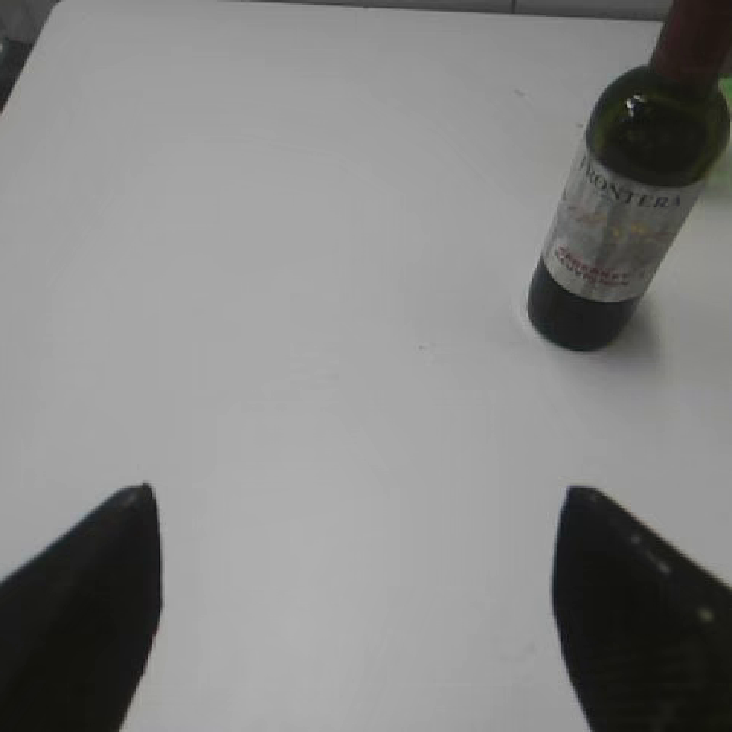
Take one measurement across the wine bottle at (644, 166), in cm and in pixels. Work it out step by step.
True span ≈ 5.7 cm
Edge pixels: (586, 134), (697, 195)
Span in pixels = sqrt((697 - 586)^2 + (195 - 134)^2) = 127 px
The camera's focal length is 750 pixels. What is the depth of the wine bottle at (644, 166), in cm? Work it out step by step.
Distance from the camera = focal length * true span / span in pixels = 750 * 5.7 / 127 = 33.7 cm
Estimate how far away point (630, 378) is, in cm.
42.3
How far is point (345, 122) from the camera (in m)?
0.551
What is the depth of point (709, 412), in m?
0.411
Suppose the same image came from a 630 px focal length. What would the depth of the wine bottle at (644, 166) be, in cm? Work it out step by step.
Distance from the camera = focal length * true span / span in pixels = 630 * 5.7 / 127 = 28.3 cm
